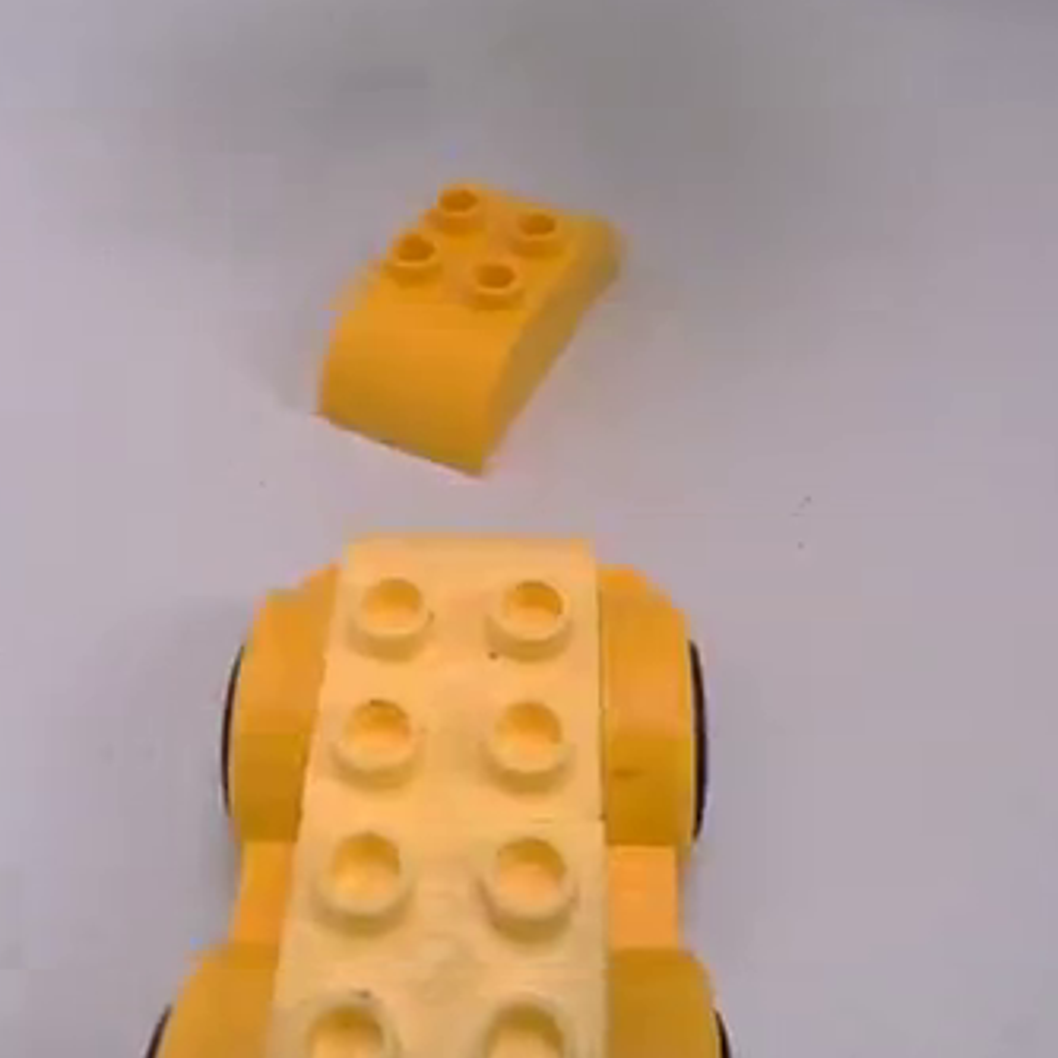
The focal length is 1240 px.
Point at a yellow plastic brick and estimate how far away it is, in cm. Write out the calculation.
Location: (464, 315)
Edge pixels: (375, 439), (535, 207)
Size in pixels = sqrt((535 - 375)**2 + (439 - 207)**2) = 282 px
Actual size ~ 5.2 cm
Distance = focal length * actual size / size in pixels = 1240 * 5.2 / 282 = 22.9 cm
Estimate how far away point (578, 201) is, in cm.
27.0
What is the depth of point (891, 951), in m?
0.160
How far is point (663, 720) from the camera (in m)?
0.146
